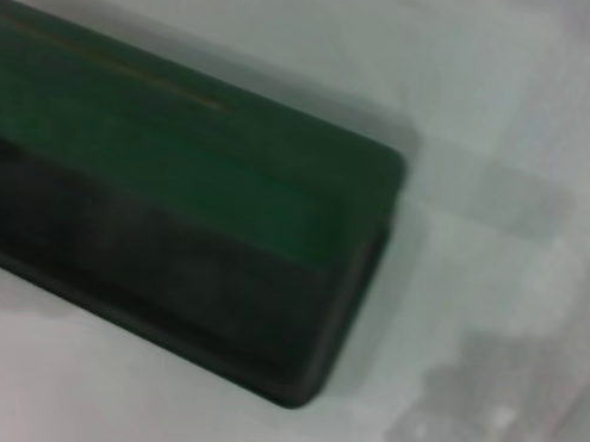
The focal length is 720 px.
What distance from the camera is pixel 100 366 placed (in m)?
0.230

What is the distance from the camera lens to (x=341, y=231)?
146mm

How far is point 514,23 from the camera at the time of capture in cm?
20.3

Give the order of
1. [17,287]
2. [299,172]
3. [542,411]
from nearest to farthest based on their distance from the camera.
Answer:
1. [299,172]
2. [542,411]
3. [17,287]

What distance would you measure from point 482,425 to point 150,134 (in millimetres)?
121

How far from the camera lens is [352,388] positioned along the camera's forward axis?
209 millimetres

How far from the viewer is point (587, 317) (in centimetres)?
19.3

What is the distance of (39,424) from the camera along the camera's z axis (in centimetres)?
23.4

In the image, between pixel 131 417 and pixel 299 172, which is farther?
pixel 131 417

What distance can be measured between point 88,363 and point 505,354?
12.8 cm

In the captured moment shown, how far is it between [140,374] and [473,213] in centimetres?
11.3

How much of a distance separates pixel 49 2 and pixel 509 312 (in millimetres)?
176

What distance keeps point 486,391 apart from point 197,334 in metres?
0.085

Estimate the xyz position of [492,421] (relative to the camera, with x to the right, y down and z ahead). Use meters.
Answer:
(0.055, 0.055, 0.198)

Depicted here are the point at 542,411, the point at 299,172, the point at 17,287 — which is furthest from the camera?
the point at 17,287

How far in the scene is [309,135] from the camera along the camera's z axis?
0.582ft

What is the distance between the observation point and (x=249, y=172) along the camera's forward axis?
14.6 cm

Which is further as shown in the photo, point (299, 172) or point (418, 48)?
point (418, 48)

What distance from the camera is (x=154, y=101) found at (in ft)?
0.532

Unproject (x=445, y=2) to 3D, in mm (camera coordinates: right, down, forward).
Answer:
(43, -63, 208)

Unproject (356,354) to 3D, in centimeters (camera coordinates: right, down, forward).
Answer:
(1.8, 3.9, 20.9)

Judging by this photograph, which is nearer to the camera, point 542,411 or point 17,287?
point 542,411

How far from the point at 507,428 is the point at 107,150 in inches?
5.06
